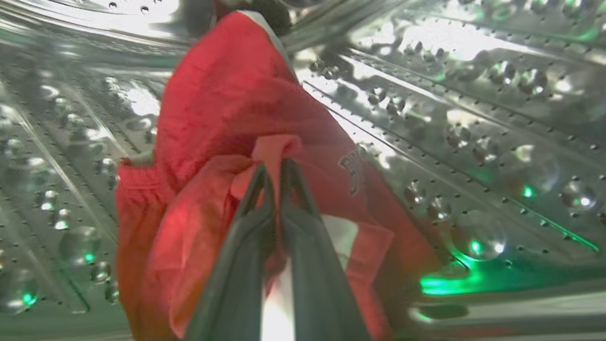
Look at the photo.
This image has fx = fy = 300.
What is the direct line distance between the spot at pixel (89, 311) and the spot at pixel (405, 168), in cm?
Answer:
approx 22 cm
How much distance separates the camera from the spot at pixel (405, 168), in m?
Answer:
Roughly 0.20 m.
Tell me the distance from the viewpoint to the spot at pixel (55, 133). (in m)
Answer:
Estimated at 0.20 m.
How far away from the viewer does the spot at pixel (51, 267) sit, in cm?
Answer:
The spot at pixel (51, 267) sits about 18 cm away.
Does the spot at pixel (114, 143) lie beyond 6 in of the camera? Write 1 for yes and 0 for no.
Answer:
1
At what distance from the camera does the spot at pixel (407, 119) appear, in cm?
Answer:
Approximately 21 cm.
